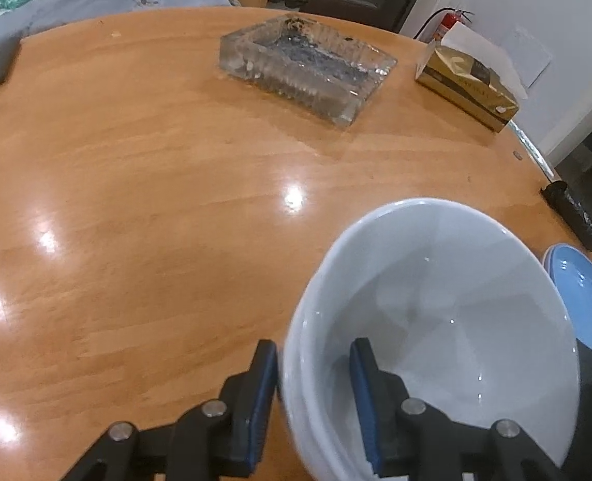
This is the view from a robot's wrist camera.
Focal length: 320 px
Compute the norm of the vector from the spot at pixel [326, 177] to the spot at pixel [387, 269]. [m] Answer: About 0.134 m, straight-line.
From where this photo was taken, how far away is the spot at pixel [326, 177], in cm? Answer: That's 24.2 cm.
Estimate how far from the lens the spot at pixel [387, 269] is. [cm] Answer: It's roughly 12.3 cm from the lens.
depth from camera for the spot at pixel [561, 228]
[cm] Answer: 34.1 cm or so.
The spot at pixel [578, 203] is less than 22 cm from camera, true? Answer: no
